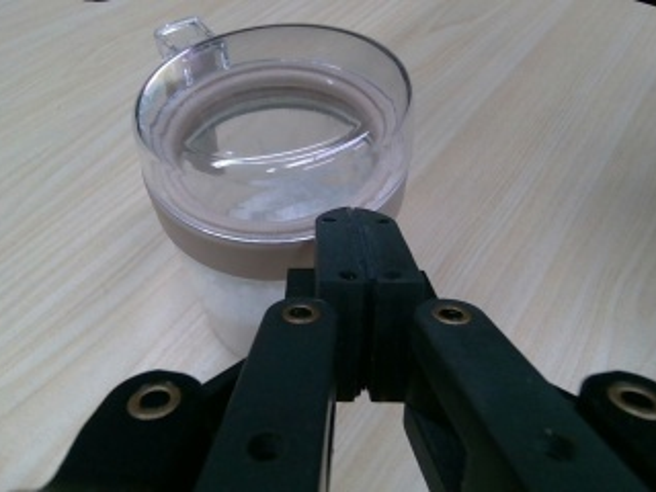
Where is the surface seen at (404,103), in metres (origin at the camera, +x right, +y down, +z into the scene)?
(0.023, -0.043, 0.135)

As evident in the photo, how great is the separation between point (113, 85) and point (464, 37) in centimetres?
25.4

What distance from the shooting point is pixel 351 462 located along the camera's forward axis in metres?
0.17

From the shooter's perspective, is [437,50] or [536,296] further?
[437,50]

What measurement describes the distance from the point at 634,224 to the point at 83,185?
0.980ft

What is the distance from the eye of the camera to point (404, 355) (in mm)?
83

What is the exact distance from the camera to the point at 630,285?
0.698ft

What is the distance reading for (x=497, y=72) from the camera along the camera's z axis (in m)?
0.31

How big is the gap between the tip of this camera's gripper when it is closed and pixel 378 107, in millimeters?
56

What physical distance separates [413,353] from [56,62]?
0.35 meters

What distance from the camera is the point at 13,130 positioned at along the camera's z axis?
27.2 cm

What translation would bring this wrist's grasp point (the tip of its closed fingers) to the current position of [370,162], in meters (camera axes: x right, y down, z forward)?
(0.003, -0.030, 0.005)

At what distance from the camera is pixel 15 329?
196 mm

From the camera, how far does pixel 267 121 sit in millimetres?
147

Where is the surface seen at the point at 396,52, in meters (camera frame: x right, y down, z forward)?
(0.050, -0.140, 0.321)

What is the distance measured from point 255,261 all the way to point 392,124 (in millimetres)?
61

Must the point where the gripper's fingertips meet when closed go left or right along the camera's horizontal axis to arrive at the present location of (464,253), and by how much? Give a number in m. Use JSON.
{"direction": "right", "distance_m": 0.060}

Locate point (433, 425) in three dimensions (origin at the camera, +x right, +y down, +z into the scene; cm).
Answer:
(1.7, 2.9, 7.3)

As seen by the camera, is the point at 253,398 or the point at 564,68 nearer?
the point at 253,398

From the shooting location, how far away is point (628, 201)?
24.2 cm

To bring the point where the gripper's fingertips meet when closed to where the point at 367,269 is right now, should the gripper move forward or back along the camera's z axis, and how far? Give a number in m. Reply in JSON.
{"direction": "back", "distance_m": 0.027}

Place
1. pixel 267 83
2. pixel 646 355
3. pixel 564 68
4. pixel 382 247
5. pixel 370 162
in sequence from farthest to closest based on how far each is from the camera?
1. pixel 564 68
2. pixel 646 355
3. pixel 267 83
4. pixel 370 162
5. pixel 382 247

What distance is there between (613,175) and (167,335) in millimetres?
254

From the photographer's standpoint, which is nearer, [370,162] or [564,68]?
[370,162]

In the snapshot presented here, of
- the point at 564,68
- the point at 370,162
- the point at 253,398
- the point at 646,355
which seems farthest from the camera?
the point at 564,68

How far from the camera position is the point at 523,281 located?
0.21 metres

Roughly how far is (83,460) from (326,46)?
13.5 cm
